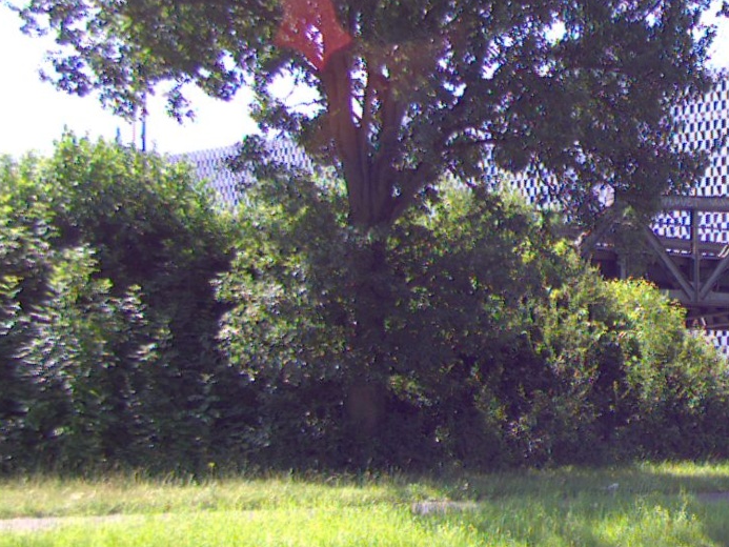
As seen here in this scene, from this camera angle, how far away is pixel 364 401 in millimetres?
22239

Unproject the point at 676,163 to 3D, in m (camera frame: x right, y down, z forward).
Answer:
(5.94, -2.10, 19.45)

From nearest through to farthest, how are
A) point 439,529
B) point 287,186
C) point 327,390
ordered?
1. point 439,529
2. point 287,186
3. point 327,390

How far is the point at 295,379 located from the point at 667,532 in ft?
45.6

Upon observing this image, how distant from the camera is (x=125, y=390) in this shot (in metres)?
21.4

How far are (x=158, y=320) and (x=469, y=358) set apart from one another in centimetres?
679

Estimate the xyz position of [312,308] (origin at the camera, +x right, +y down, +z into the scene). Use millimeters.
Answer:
(-916, 673, 20768)

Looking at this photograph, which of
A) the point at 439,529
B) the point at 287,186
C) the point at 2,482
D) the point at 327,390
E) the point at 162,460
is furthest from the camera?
the point at 327,390

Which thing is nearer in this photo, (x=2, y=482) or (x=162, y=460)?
(x=2, y=482)

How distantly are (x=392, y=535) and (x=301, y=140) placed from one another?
1393 centimetres

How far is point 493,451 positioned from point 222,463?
18.3ft

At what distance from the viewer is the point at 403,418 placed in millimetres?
21458

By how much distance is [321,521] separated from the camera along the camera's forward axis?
11.1 m

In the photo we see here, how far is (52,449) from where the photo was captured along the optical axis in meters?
21.0

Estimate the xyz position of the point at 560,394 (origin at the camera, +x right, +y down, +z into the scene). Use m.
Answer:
(4.28, 2.54, 22.60)

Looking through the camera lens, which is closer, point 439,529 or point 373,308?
point 439,529

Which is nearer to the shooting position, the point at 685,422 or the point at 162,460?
the point at 162,460

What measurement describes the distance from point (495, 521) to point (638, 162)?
11.6 meters

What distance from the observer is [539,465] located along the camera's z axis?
20893 millimetres

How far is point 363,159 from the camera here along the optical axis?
73.4ft

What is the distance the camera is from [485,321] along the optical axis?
2179 centimetres

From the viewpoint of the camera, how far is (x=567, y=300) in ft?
85.8

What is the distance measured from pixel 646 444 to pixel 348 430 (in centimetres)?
698
